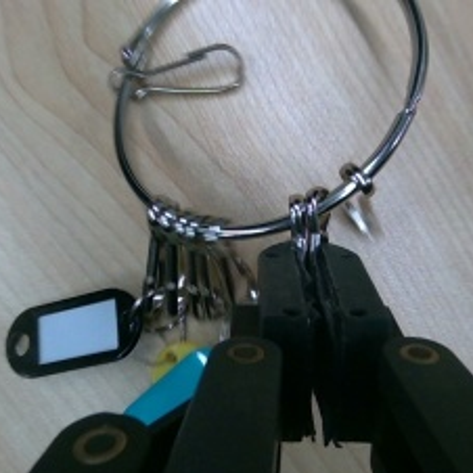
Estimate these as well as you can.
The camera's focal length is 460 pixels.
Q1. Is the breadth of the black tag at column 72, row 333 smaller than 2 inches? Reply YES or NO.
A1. YES

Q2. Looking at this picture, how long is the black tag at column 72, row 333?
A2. 1.7 inches

